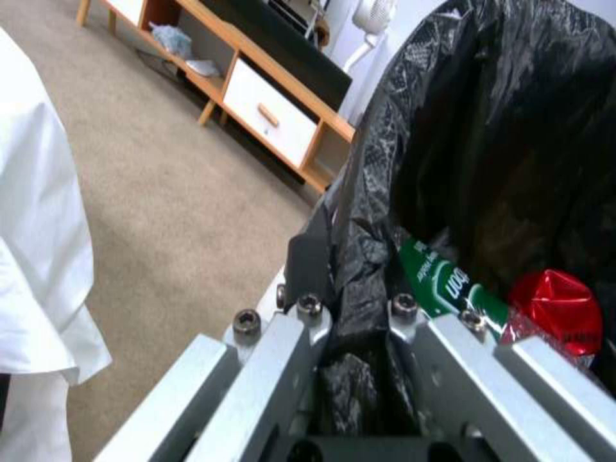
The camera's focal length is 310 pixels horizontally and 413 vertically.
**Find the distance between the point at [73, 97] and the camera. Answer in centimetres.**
115.1 centimetres

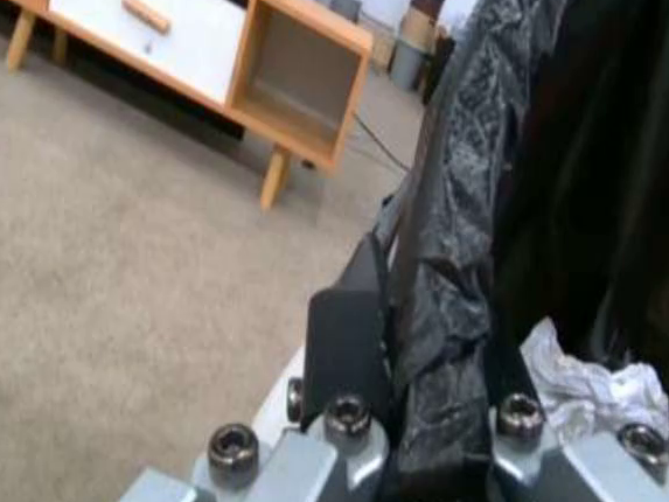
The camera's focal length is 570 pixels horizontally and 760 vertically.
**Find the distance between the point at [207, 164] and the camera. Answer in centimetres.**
155.5 centimetres

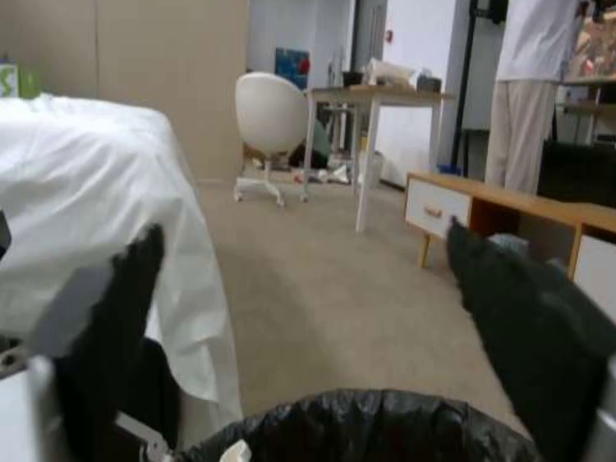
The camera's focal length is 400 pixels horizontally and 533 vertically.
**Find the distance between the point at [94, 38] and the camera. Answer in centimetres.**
336.7 centimetres

